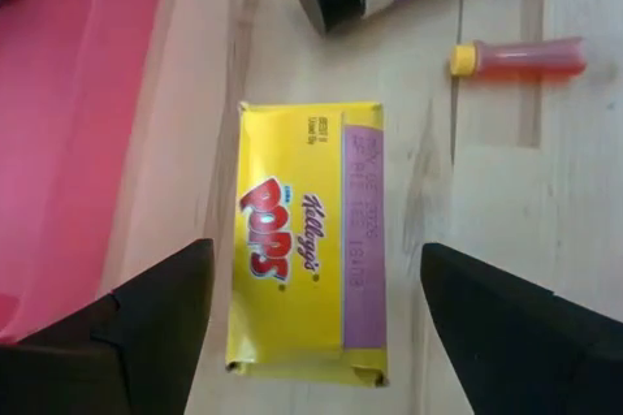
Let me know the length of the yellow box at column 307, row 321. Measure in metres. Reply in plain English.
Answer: Judging from the image, the yellow box at column 307, row 321 is about 0.068 m long.
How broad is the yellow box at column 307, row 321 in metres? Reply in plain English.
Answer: The yellow box at column 307, row 321 has a width of 0.037 m.
